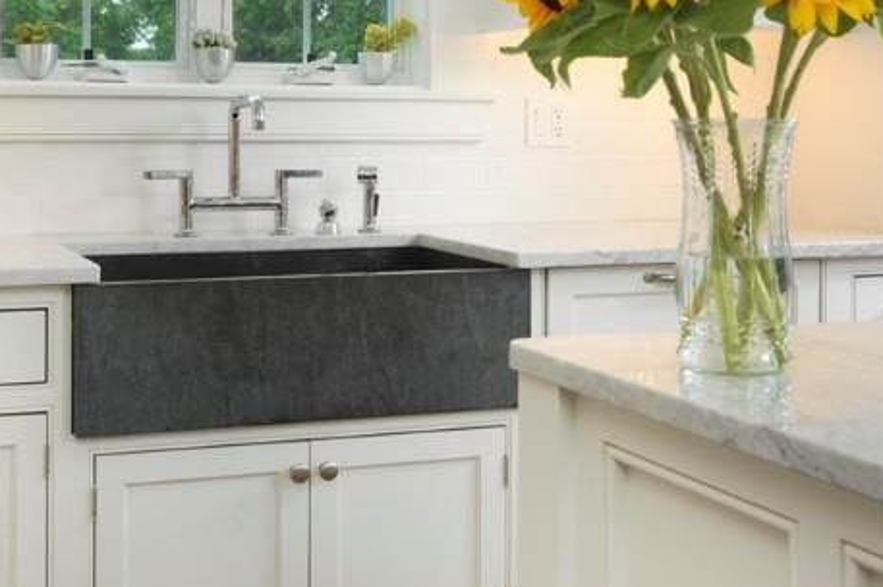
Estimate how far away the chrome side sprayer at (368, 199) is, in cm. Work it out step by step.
Edge pixels: (367, 166), (372, 232)
Physical span: about 14.8 cm
Span in pixels = sqrt((372 - 367)^2 + (232 - 166)^2) = 66 px
Focal length: about 1420 px
Distance = focal length * physical span / span in pixels = 1420 * 14.8 / 66 = 318.4 cm
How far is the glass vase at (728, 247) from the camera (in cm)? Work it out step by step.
Edge pixels: (736, 122), (734, 378)
Physical span: about 23.3 cm
Span in pixels = sqrt((736 - 734)^2 + (378 - 122)^2) = 256 px
Distance = focal length * physical span / span in pixels = 1420 * 23.3 / 256 = 129.2 cm
